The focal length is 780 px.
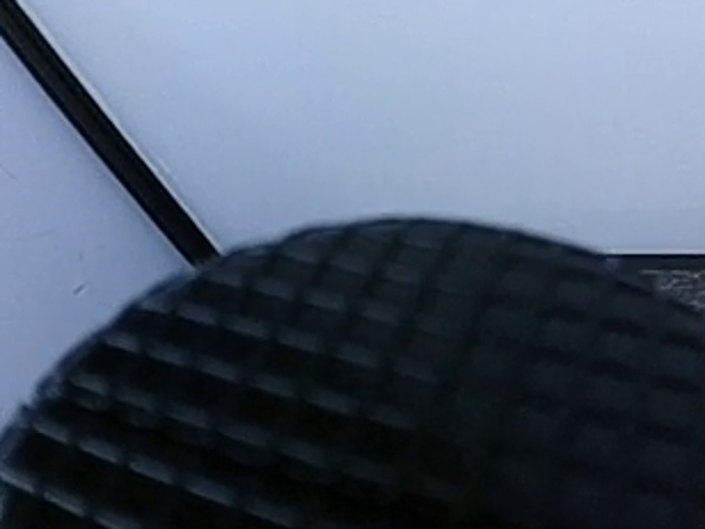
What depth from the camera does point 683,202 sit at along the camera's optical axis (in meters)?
0.57

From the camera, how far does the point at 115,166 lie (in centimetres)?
93.3

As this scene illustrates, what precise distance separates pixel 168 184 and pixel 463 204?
0.41m

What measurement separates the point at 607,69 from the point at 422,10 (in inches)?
5.75

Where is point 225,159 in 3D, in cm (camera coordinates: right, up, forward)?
(-13.9, 11.6, 85.1)

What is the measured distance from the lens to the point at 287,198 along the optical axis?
848 mm

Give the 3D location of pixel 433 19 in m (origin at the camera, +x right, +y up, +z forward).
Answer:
(0.059, 0.186, 0.575)

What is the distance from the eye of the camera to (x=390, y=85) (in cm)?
65.1

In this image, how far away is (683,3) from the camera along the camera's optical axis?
1.497ft

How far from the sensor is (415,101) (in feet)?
2.13

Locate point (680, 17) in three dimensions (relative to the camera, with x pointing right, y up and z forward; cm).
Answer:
(21.0, 16.6, 46.5)

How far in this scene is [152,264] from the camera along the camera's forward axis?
98.6cm

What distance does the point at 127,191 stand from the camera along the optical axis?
3.138 feet

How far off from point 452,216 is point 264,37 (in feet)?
0.79

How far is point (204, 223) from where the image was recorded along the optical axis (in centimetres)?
97.8
